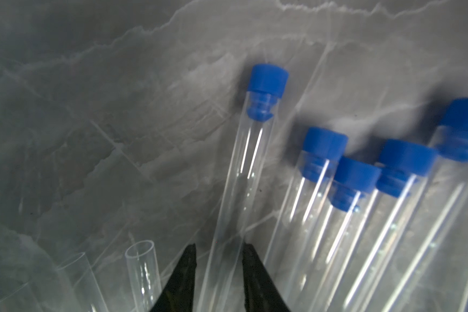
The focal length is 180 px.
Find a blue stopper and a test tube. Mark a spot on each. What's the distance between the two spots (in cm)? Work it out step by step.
Blue stopper: pixel (405, 157), depth ≈ 7.0 cm
Test tube: pixel (341, 218), depth ≈ 8.5 cm
Difference across the image ≈ 3.1 cm
Depth difference = 8.5 - 7.0 = 1.5 cm
Straight-line distance = √(difference across the image² + depth difference²) = √(3.1² + 1.5²) = 3.4 cm
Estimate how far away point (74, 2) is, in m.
0.10
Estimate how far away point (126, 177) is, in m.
0.10
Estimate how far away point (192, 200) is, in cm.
9.8
